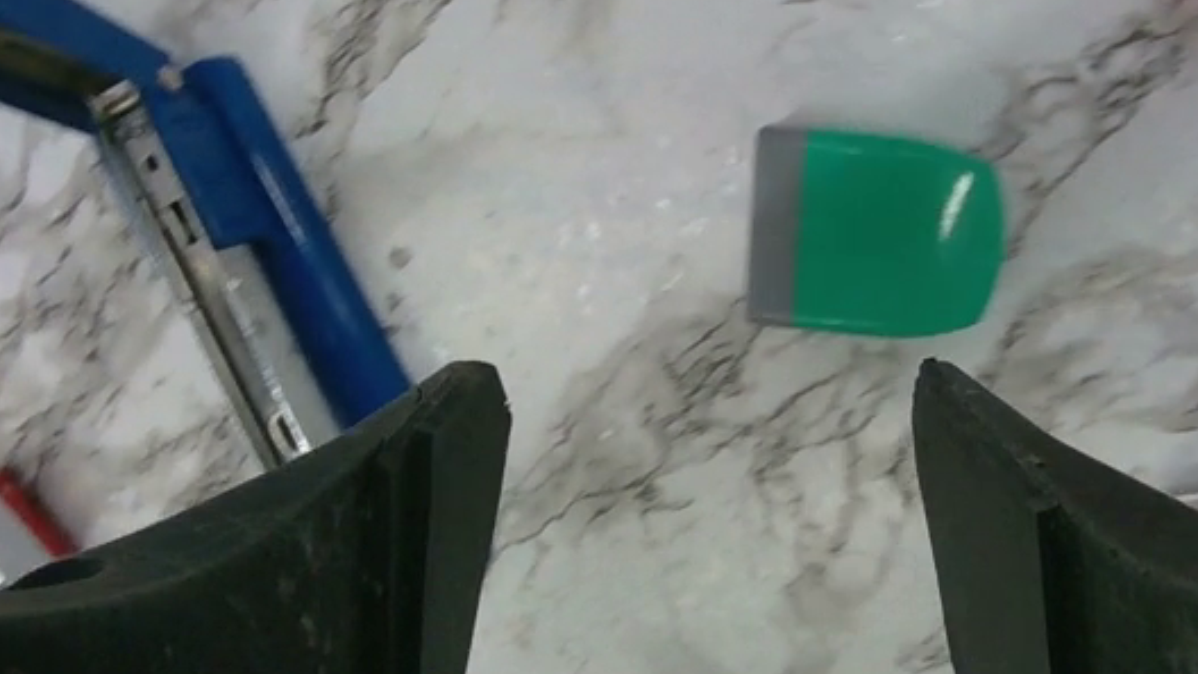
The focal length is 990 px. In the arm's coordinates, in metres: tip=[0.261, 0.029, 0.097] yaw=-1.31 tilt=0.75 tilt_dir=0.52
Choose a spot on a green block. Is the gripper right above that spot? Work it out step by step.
Green block: pixel (879, 241)
Where the gripper would land: (786, 303)
Offset right in the image ~ 0.019 m
Offset up in the image ~ 0.014 m
Image right, in the arm's axes = (cos(yaw), sin(yaw)) = (cos(-1.31), sin(-1.31)) = (0.258, -0.966)
Image up, in the arm's axes = (-sin(yaw), cos(yaw)) = (0.966, 0.258)
Move = offset right * image right + offset up * image up = 0.019 * (0.258, -0.966) + 0.014 * (0.966, 0.258) = (0.018, -0.015) m
Goal = tip + move = (0.261, 0.029) + (0.018, -0.015) = (0.279, 0.014) m
Length of the move = sqrt(0.018**2 + (-0.015)**2) = 0.023 m
Lined up (within 0.02 m)? 0.023 >= 0.02, so no
